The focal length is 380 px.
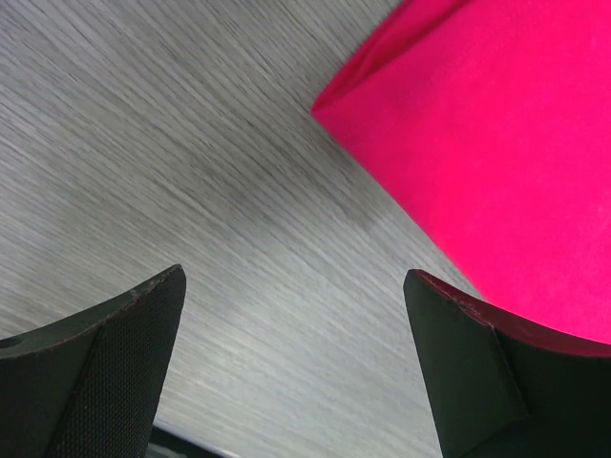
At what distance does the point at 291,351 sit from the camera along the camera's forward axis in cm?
20.2

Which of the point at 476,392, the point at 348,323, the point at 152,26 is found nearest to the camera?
the point at 476,392

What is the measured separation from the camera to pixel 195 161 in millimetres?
150

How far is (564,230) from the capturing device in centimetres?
18.8

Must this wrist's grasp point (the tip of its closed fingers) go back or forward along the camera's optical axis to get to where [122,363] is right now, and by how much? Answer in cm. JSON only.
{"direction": "back", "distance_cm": 5.4}

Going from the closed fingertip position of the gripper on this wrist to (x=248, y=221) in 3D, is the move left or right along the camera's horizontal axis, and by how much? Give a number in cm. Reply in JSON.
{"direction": "left", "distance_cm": 2.2}

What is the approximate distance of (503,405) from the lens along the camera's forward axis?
80 mm

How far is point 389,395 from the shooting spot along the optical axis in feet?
0.747

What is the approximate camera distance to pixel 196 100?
0.140 meters

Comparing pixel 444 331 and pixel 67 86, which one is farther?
pixel 67 86

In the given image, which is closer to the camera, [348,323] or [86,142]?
[86,142]

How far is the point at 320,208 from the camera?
166 millimetres

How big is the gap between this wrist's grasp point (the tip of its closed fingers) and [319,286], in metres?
0.038

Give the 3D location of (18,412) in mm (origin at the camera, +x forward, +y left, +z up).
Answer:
(61, 47, -30)

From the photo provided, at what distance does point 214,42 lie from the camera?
13.2cm

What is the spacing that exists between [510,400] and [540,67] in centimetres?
13.5

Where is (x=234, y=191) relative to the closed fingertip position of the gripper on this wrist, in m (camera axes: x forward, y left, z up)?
(0.008, 0.027, 0.035)

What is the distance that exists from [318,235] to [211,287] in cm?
5.6

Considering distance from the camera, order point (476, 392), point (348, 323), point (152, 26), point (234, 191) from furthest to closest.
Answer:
point (348, 323) > point (234, 191) > point (152, 26) > point (476, 392)

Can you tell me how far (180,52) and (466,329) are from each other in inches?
5.06

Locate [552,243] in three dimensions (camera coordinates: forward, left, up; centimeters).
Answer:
(19.0, -12.6, -0.6)

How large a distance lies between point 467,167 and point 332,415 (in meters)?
0.165

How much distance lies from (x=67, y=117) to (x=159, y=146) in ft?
0.109

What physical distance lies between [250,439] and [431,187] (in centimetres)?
18.5

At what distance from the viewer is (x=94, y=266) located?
164mm

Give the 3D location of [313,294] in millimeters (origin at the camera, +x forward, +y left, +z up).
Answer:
(187, -4, -31)

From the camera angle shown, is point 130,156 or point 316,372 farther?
point 316,372
